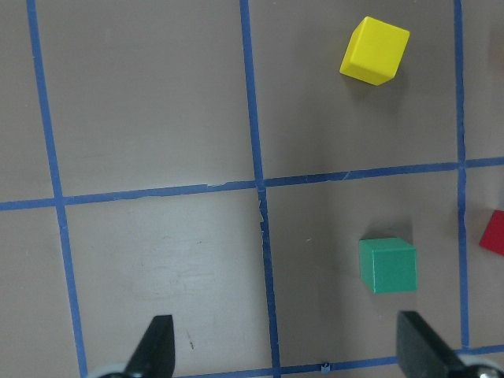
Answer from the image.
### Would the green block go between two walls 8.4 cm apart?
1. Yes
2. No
1. Yes

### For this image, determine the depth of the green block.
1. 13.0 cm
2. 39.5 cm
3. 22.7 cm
2. 39.5 cm

